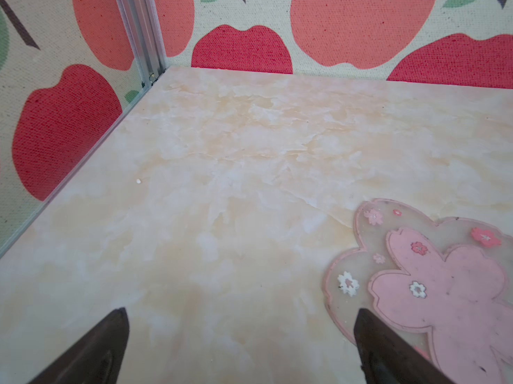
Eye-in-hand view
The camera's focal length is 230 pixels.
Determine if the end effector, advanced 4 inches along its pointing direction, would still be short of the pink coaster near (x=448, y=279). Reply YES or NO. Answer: NO
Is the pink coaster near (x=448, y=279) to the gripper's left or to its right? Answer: right
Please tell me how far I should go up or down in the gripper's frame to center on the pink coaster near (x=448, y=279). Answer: down 1.5 inches
